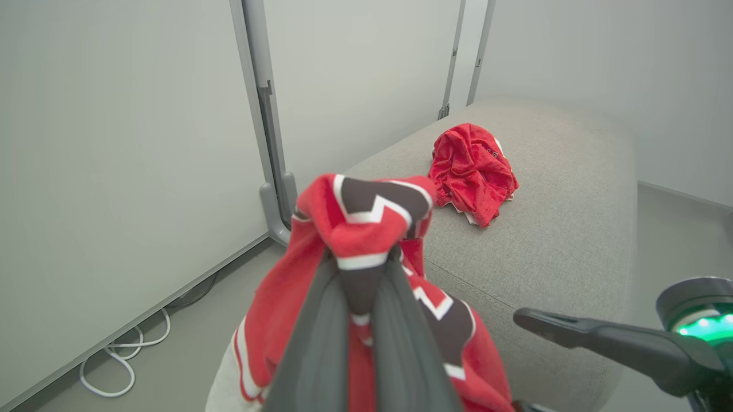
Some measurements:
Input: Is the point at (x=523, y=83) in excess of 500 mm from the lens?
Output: yes
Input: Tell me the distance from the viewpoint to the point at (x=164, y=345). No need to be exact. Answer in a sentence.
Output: It's about 634 mm away.
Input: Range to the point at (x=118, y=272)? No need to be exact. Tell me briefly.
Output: Maybe 547 mm.
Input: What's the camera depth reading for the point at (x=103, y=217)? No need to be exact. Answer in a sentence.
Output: The point at (x=103, y=217) sits about 494 mm away.
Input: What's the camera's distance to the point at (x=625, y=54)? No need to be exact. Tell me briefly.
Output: Depth: 969 mm.
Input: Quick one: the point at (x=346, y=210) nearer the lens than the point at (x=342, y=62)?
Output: yes
